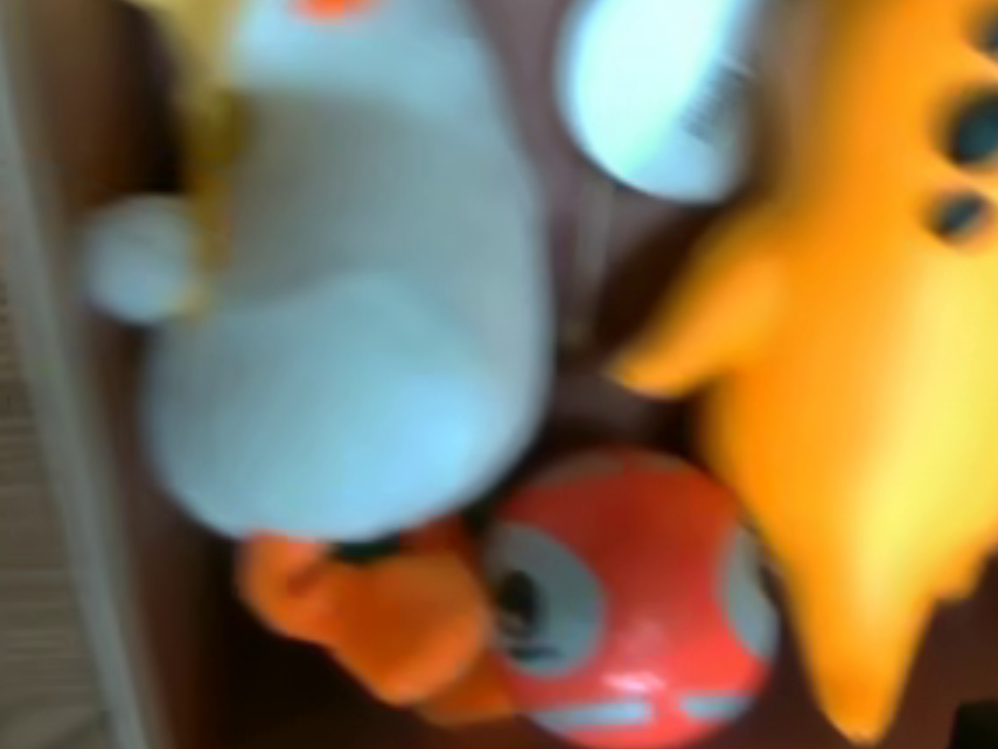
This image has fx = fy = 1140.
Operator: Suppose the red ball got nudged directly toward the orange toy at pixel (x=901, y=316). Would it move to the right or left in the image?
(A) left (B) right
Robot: B
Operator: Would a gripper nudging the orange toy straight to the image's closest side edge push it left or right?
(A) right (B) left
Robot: A
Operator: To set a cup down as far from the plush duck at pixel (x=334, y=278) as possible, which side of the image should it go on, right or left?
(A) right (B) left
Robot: A
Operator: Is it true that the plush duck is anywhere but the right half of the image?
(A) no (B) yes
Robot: B
